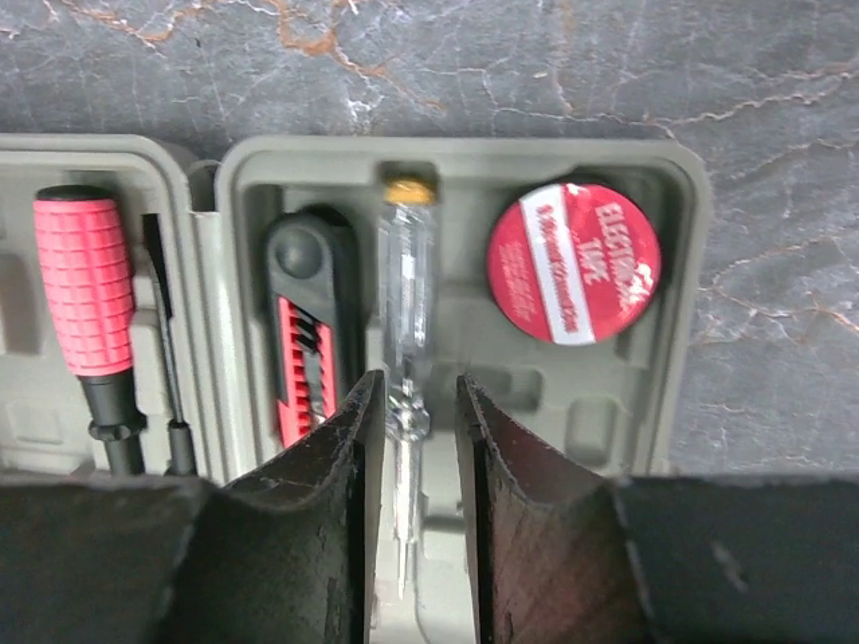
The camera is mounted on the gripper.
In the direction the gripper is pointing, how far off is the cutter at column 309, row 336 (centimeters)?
1.1 cm

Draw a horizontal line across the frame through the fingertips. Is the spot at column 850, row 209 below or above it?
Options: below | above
above

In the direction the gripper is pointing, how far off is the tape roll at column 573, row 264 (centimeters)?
1.3 cm

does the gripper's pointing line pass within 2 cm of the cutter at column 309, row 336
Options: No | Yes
No

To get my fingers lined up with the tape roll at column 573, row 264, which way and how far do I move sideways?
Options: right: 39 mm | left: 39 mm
right: 39 mm

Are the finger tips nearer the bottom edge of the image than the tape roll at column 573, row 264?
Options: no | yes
yes

